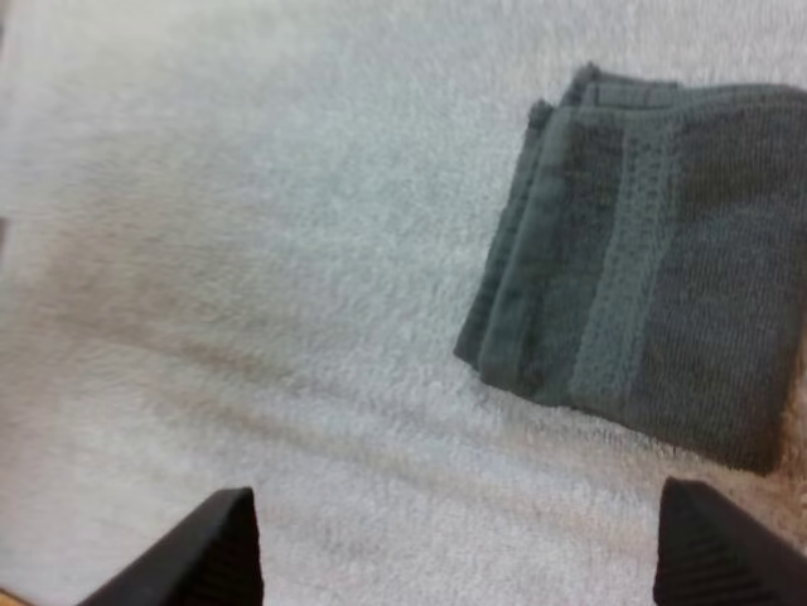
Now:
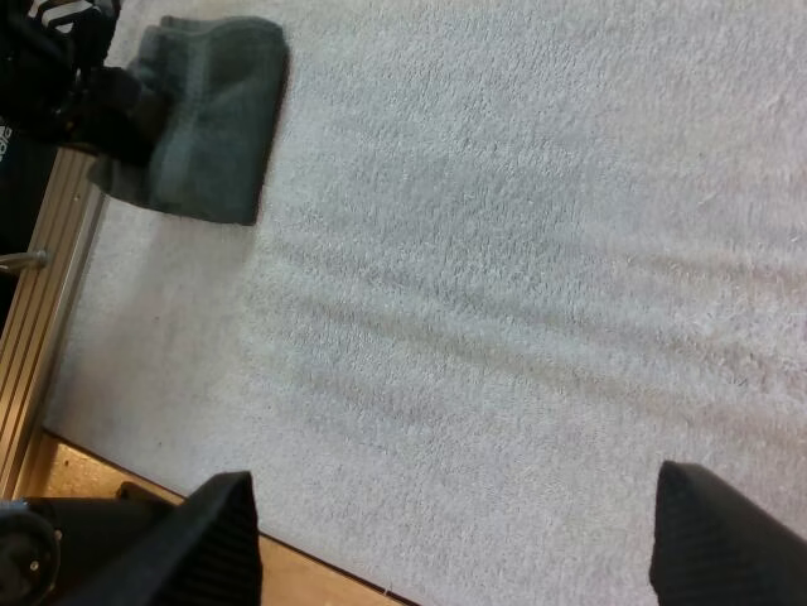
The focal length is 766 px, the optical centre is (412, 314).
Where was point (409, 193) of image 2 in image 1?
[335, 291]
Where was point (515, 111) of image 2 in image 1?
[448, 203]
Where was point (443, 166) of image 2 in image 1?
[371, 261]
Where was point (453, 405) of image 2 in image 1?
[399, 539]
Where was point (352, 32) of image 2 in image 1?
[260, 105]
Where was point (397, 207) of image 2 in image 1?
[323, 307]
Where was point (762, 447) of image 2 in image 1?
hidden
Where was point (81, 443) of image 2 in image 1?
out of view
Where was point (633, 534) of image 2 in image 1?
out of view
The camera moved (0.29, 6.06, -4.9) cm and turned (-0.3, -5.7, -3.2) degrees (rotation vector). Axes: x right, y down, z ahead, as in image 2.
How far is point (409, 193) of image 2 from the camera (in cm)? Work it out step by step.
In image 1: (335, 291)
Lens distortion: small
With the camera's turn undone = (335, 291) rotated by (0.3, 5.7, 3.2) degrees = (413, 285)
Disparity in y = 285 − 193 = 92 px
Pixels from centre = 285 − 314 = -29 px
Depth = (focal length × move down − pixels from centre × move ahead) ÷ disparity = (766 × 6.06 − (-29) × (-4.9)) ÷ 92 = (4641.96 − 142.1) ÷ 92 = 4499.86 ÷ 92 = 48.9 cm
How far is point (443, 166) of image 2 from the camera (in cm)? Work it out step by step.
In image 1: (371, 261)
Lens distortion: small
With the camera's turn undone = (371, 261) rotated by (0.3, 5.7, 3.2) degrees = (450, 257)
Disparity in y = 257 − 166 = 91 px
Pixels from centre = 257 − 314 = -57 px
Depth = (focal length × move down − pixels from centre × move ahead) ÷ disparity = (766 × 6.06 − (-57) × (-4.9)) ÷ 91 = (4641.96 − 279.3) ÷ 91 = 4362.66 ÷ 91 = 47.9 cm
